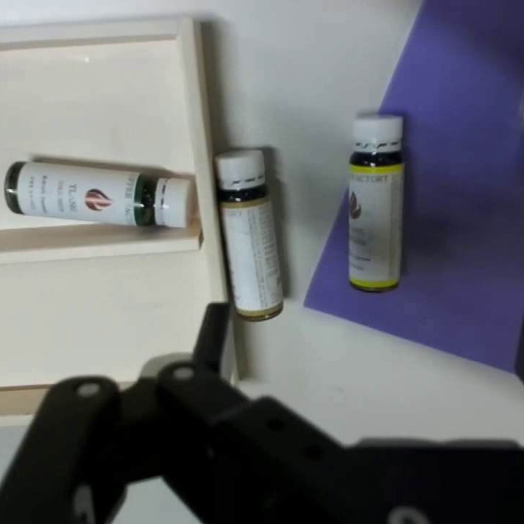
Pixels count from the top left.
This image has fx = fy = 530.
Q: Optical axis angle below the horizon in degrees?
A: About 70°.
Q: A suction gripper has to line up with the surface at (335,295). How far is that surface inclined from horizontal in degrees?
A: About 0°.
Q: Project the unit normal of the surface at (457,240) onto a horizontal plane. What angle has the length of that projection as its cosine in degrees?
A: About 89°.
